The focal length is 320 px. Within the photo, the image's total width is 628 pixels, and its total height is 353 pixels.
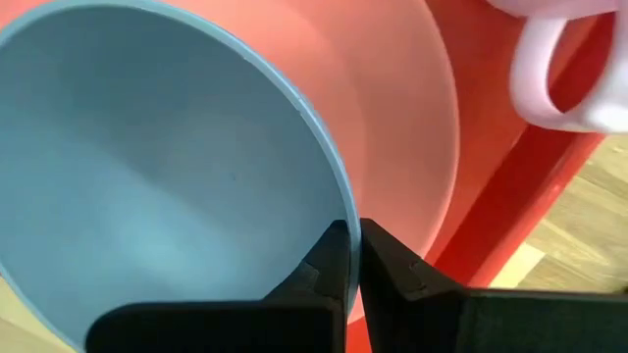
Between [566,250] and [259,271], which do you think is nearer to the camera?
[259,271]

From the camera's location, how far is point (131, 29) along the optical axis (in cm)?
9.8

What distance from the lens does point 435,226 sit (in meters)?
0.164

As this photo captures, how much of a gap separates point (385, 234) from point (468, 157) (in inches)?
4.05

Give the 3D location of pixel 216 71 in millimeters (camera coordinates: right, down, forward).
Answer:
(-35, -36, 108)

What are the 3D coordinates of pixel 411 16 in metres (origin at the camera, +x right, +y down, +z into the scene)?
(0.040, -0.068, 0.133)

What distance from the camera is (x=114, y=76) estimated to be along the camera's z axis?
11.5cm

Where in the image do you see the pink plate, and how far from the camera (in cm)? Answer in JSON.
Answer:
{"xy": [412, 118], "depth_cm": 15.6}

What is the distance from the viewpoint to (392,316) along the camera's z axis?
2.56 inches

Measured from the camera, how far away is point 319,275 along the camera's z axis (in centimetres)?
6.6

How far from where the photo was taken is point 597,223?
17.0 centimetres

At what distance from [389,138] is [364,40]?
0.051m

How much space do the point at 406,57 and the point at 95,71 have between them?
0.124 metres

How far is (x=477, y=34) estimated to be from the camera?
0.485 feet

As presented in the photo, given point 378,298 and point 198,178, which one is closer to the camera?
point 378,298

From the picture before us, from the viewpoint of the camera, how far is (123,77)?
116 mm

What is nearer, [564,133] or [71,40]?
[71,40]

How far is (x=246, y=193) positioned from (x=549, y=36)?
13.5 cm
